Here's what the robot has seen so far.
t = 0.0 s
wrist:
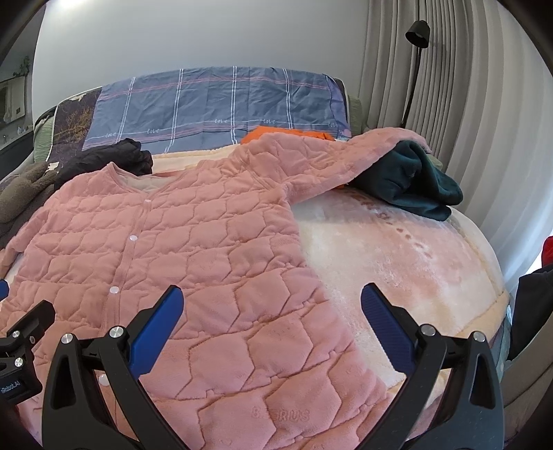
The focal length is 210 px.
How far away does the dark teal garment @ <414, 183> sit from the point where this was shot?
Around 34.8 cm.

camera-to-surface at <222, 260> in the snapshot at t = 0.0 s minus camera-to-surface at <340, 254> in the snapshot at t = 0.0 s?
Around -4.3 cm.

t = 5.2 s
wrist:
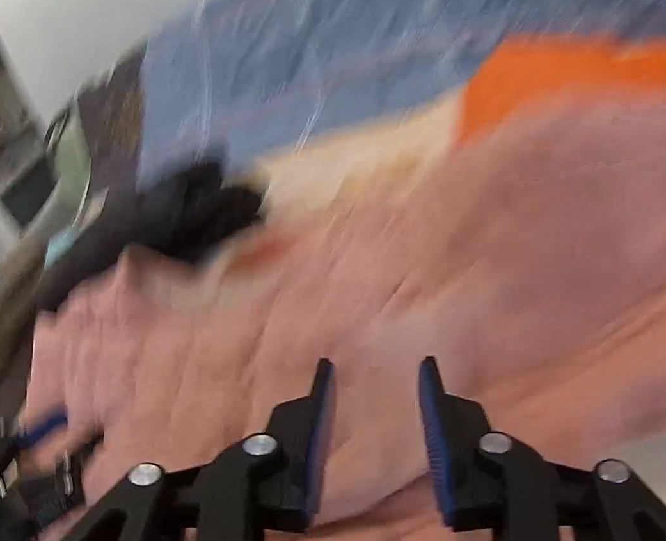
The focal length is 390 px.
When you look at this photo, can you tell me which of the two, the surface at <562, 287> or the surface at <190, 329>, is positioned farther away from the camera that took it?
The surface at <190, 329>.

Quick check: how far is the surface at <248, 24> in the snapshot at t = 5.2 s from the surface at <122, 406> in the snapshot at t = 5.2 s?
Around 98.7 cm.

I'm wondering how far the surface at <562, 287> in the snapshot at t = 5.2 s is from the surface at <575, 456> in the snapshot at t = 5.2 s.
Around 6.6 cm.

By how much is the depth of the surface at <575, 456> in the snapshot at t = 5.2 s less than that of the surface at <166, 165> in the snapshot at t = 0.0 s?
57.1 cm.

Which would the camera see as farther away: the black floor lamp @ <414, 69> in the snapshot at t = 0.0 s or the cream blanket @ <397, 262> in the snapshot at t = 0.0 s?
The black floor lamp.

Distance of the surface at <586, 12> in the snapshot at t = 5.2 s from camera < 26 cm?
No.

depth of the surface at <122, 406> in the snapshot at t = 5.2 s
Around 24.0 cm.

